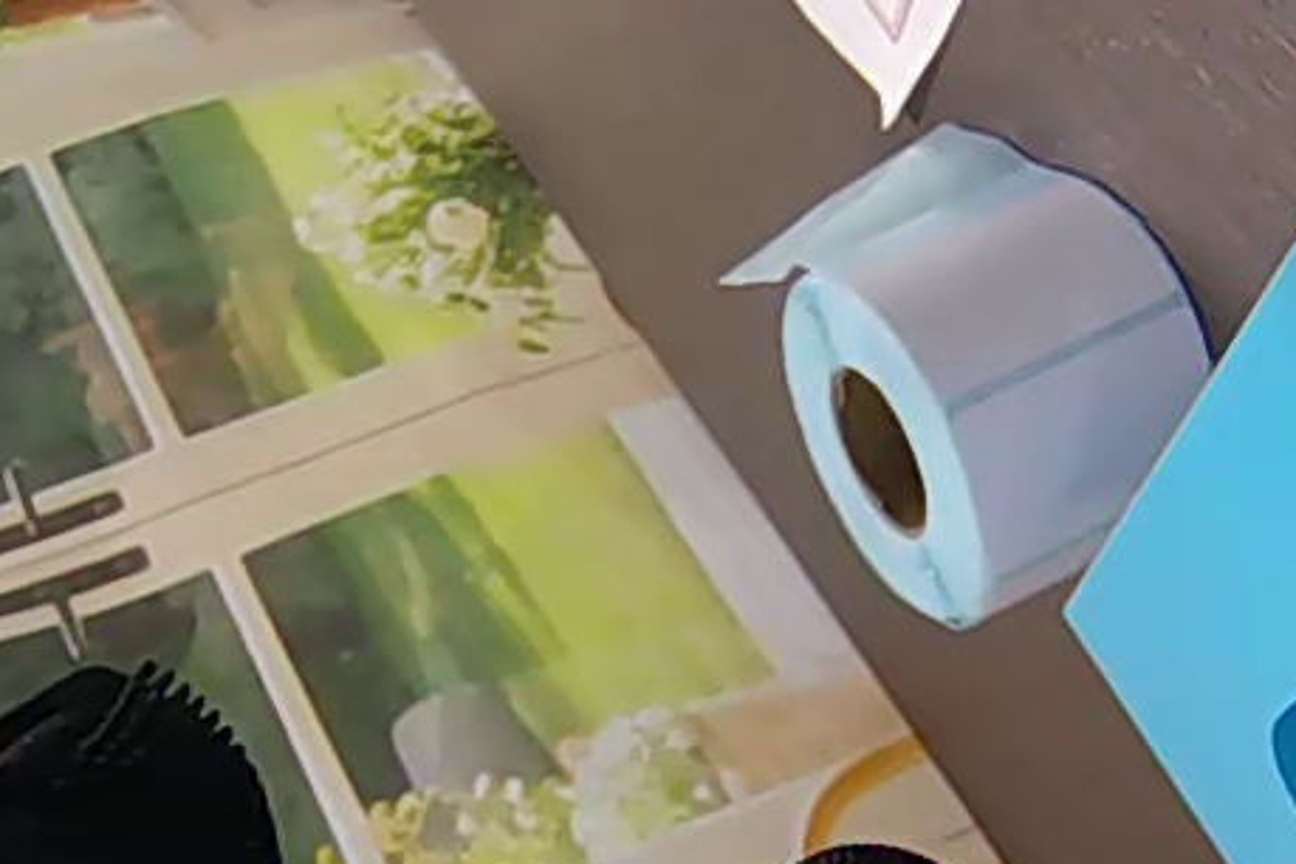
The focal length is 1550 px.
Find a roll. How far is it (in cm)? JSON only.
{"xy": [969, 391], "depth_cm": 31.1}
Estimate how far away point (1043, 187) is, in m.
0.334
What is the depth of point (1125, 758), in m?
0.443
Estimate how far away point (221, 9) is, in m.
0.845
